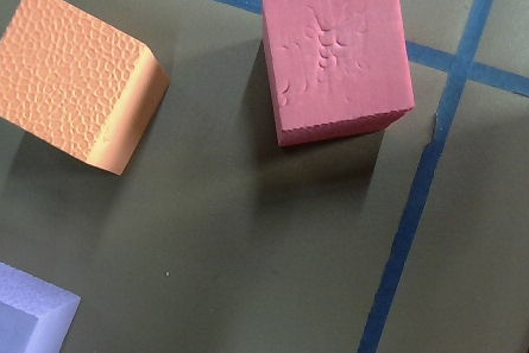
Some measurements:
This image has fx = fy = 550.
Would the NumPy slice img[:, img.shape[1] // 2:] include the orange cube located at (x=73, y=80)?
no

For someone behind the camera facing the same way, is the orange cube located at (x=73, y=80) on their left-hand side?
yes

